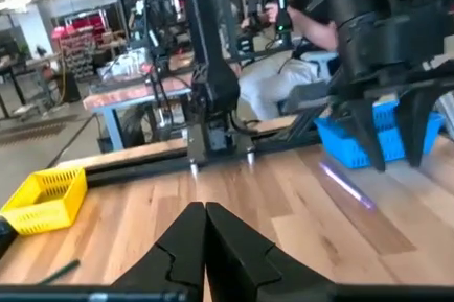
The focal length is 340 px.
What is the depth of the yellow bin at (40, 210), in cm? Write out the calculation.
Actual size ≈ 14.2 cm
Edge pixels: (1, 209), (85, 192)
Apparent size = √((85 − 1)² + (209 − 192)²) = 86 px
Distance from the camera = focal length × actual size ÷ apparent size = 340 × 14.2 ÷ 86 = 56.1 cm
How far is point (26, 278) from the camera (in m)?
0.461
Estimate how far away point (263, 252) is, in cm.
7.1
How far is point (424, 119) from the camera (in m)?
0.336
